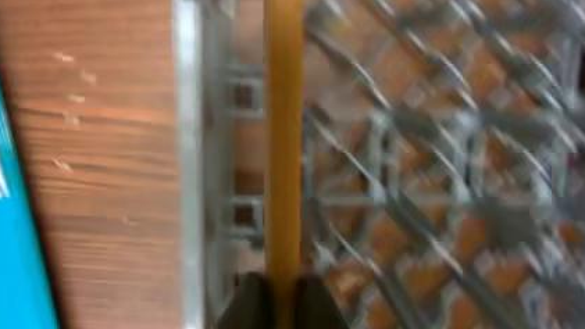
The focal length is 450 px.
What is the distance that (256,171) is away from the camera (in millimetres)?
268

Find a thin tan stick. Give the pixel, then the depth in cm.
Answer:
(284, 95), 7.9 cm

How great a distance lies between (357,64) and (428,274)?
14.4 centimetres

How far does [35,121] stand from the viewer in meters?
0.27

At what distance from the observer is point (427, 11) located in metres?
0.26

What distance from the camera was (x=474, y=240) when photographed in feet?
0.97

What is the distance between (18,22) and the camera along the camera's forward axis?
0.25 metres

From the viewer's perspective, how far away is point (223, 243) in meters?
0.26

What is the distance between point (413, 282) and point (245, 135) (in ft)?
0.48

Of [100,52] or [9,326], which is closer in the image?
[100,52]

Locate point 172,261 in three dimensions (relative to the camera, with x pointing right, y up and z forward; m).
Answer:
(-0.077, -0.062, 0.294)

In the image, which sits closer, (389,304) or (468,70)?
(468,70)

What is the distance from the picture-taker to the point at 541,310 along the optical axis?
0.31 metres

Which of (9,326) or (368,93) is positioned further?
(9,326)

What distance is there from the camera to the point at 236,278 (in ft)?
0.96

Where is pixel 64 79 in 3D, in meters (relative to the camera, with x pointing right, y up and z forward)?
(-0.137, 0.051, 0.263)

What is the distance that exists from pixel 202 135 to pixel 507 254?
0.732ft

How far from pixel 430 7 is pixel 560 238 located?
16.9cm
